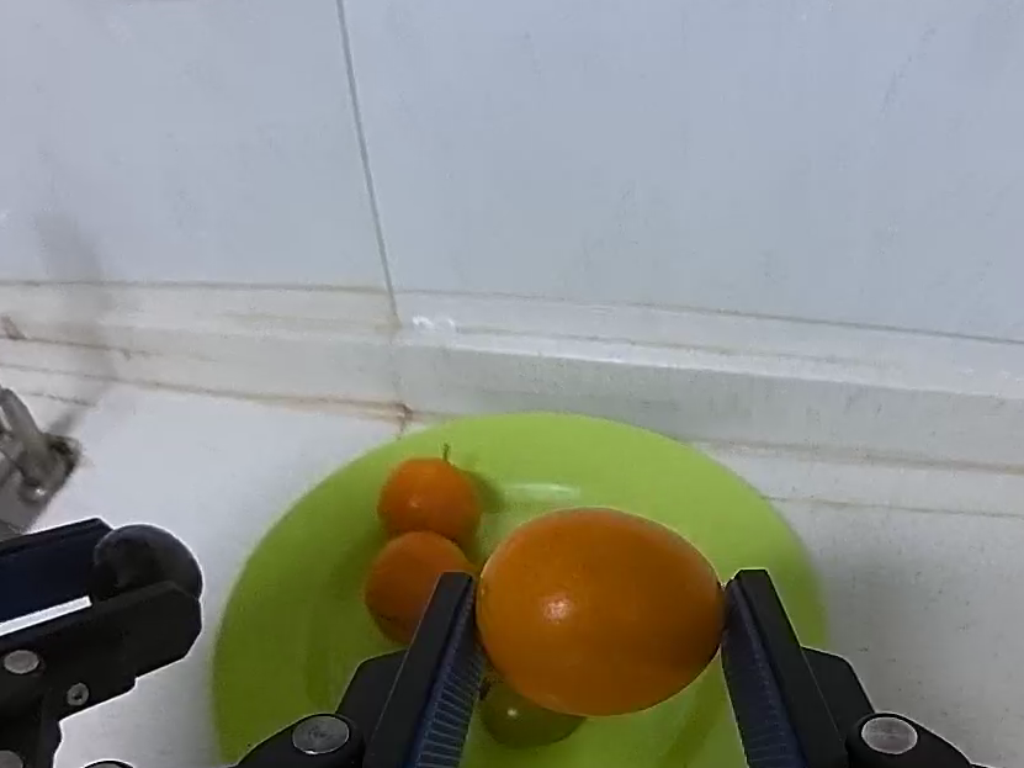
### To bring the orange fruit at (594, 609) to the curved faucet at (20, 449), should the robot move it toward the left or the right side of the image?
left

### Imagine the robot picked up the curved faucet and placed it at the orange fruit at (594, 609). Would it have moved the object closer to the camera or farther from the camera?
closer

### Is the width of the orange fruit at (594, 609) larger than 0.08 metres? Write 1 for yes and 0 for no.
0

